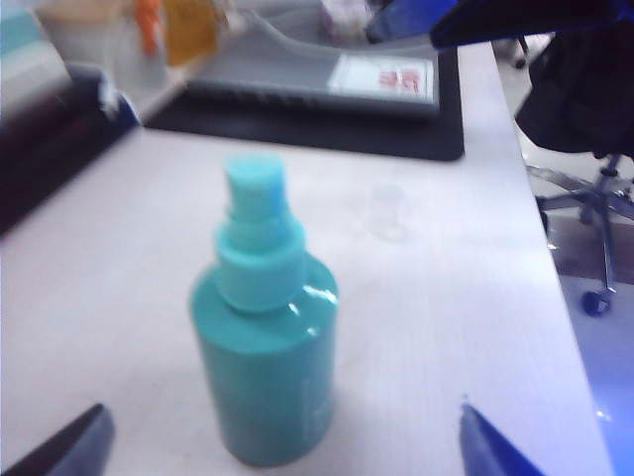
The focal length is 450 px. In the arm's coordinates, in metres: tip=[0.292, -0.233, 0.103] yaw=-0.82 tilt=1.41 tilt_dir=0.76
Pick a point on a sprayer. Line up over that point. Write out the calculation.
Sprayer: at (264, 338)
Going straight down, the gripper lands: below the picture
Gap right in the picture: about -0.008 m
Gap up in the picture: about 0.029 m
Picture right, in the arm's axes = (cos(yaw), sin(yaw)) = (cos(-0.82), sin(-0.82)) = (0.682, -0.731)
Picture up, in the arm's axes = (-sin(yaw), cos(yaw)) = (0.731, 0.682)
Move = gap right * picture right + gap up * picture up = -0.008 * (0.682, -0.731) + 0.029 * (0.731, 0.682) = (0.016, 0.026) m
New position = tip + move = (0.292, -0.233) + (0.016, 0.026) = (0.308, -0.207) m
Length of the move = sqrt(0.016^2 + 0.026^2) = 0.031 m
Lined up before the move (within 0.02 m)? 0.031 >= 0.02, so no
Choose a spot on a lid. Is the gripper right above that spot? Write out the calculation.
Lid: at (386, 210)
Going straight down, the gripper lands: below the picture
Gap right in the picture: about 0.042 m
Gap up in the picture: about 0.189 m
Picture right, in the arm's axes = (cos(yaw), sin(yaw)) = (cos(-0.82), sin(-0.82)) = (0.682, -0.731)
Picture up, in the arm's axes = (-sin(yaw), cos(yaw)) = (0.731, 0.682)
Move = gap right * picture right + gap up * picture up = 0.042 * (0.682, -0.731) + 0.189 * (0.731, 0.682) = (0.167, 0.098) m
New position = tip + move = (0.292, -0.233) + (0.167, 0.098) = (0.459, -0.135) m
Length of the move = sqrt(0.167^2 + 0.098^2) = 0.194 m
Lined up (within 0.02 m)? 0.194 >= 0.02, so no
